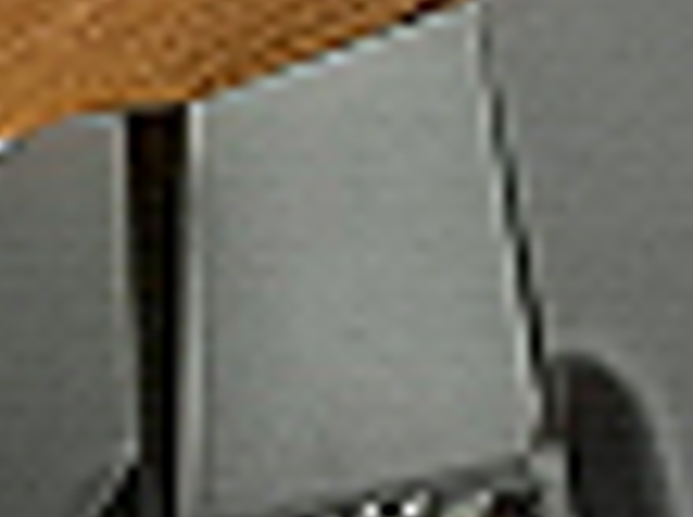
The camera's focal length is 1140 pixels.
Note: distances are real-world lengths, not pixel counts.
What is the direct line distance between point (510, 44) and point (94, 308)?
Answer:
Approx. 9 in
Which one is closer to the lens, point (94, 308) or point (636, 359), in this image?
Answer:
Point (636, 359)
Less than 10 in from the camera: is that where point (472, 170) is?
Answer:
No
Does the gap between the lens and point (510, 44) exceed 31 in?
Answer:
No
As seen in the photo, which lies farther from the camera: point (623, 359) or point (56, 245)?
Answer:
Point (56, 245)
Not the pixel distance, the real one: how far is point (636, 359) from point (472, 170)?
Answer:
Approx. 5 in
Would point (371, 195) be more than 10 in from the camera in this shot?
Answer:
Yes
